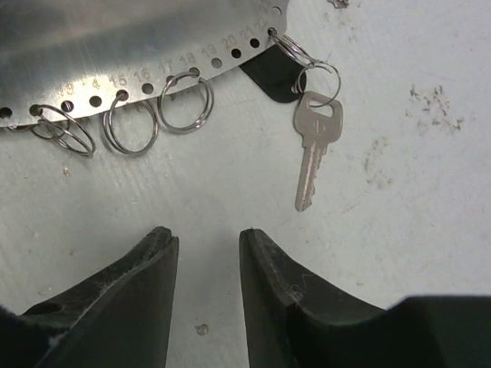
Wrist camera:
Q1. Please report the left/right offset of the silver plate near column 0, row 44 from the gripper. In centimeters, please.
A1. 7.1 cm to the left.

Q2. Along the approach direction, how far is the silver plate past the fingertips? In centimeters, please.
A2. About 4.4 cm.

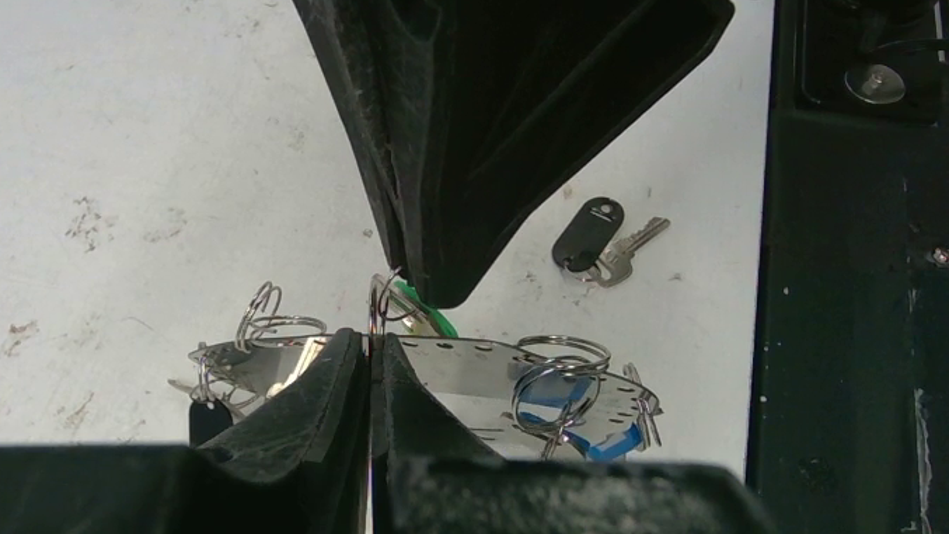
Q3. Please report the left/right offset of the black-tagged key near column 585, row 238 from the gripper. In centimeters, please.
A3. 10.2 cm to the right.

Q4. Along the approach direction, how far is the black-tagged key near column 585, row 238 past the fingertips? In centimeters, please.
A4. About 12.8 cm.

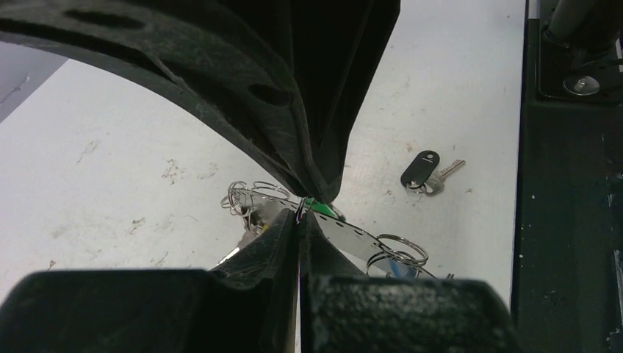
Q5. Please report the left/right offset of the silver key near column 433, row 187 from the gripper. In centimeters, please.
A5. 11.9 cm to the right.

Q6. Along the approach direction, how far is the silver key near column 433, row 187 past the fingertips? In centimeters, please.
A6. About 10.0 cm.

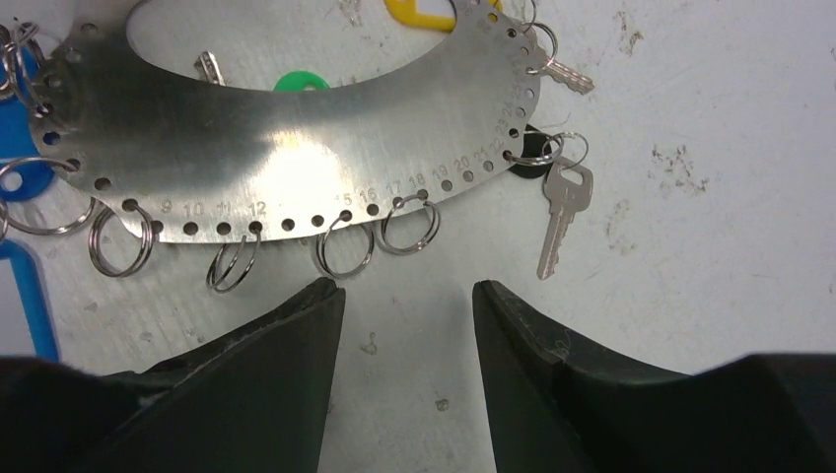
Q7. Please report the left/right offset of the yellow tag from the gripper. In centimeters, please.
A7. 1.2 cm to the right.

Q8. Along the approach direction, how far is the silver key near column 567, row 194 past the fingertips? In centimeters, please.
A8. About 5.1 cm.

